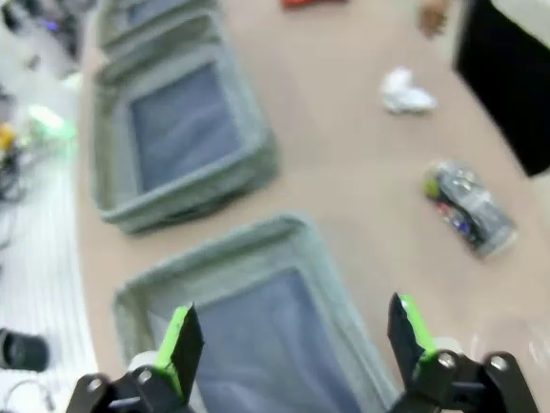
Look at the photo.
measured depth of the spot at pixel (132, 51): 48.3 centimeters
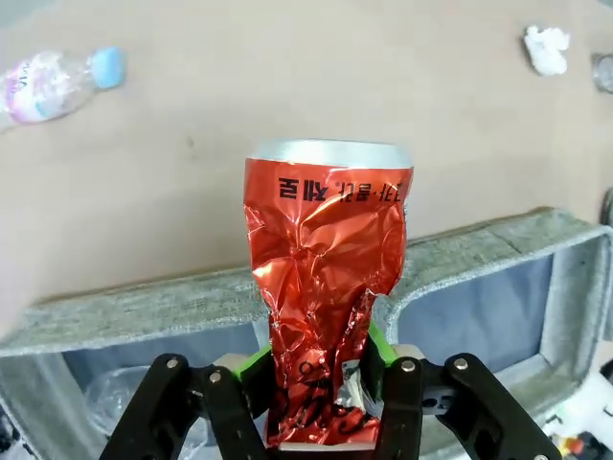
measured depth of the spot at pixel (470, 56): 27.6 centimeters
